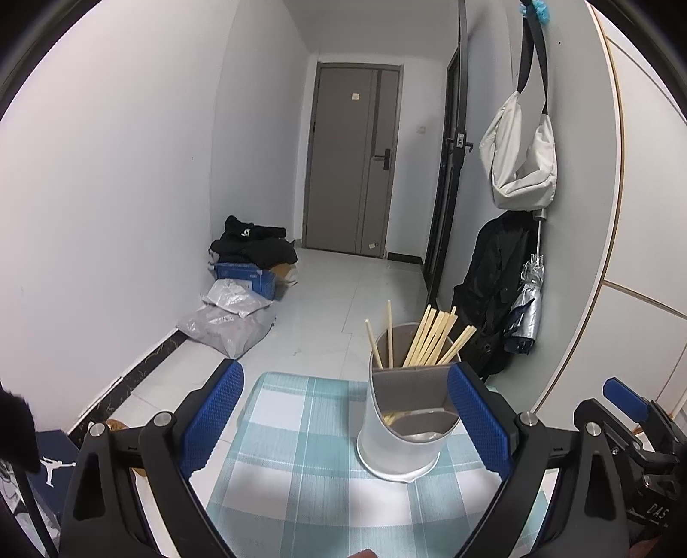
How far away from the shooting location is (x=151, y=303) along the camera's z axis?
0.894m

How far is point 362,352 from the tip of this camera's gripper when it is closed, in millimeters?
1128

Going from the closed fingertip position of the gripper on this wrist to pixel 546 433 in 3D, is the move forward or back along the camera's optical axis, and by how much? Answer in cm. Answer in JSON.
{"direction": "back", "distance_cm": 7.6}

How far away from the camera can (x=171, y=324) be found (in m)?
1.032

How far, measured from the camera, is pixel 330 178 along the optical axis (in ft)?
7.914

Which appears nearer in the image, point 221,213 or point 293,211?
point 221,213

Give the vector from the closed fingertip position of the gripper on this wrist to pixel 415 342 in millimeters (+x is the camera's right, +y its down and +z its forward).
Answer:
(85, 23, 168)

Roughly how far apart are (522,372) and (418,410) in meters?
0.419

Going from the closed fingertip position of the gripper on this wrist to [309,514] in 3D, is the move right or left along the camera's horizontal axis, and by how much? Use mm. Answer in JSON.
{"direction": "left", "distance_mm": 38}

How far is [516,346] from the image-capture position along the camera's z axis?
0.500m

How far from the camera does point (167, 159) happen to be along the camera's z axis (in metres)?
0.805

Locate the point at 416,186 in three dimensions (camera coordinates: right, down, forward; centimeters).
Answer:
(69.8, -101.3, 228.9)

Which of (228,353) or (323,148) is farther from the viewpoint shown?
(323,148)

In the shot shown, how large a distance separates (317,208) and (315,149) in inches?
24.07

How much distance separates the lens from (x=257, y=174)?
5.386 ft

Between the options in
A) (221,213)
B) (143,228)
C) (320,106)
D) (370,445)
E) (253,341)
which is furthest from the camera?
(320,106)

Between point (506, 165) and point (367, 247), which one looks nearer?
point (506, 165)

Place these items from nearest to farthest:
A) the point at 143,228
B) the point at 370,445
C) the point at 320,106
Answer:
the point at 370,445 → the point at 143,228 → the point at 320,106

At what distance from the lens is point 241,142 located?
132.7 centimetres

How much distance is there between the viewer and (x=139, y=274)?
80.2cm

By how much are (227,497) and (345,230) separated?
254.7 centimetres

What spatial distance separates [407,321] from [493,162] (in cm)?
115.2

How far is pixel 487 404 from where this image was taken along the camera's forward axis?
0.074m

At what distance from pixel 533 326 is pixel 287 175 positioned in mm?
2250

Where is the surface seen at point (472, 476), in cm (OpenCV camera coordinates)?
(18.0, 25.4, 27.0)

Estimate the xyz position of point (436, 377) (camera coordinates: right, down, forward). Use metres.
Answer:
(0.107, 0.096, 0.280)

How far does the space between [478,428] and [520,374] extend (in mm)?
623
